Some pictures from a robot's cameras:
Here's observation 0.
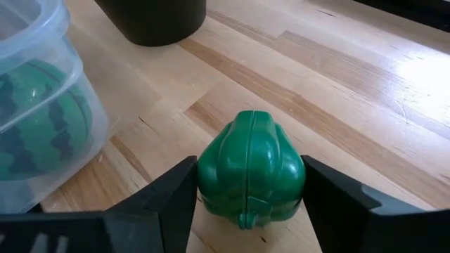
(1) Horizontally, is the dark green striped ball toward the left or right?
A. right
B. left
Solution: B
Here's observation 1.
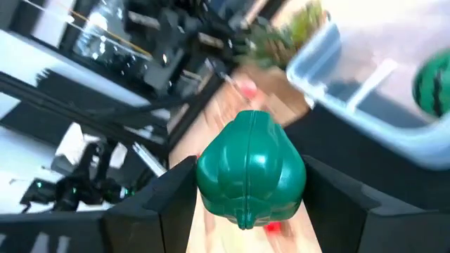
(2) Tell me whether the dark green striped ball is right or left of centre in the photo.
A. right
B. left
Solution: A
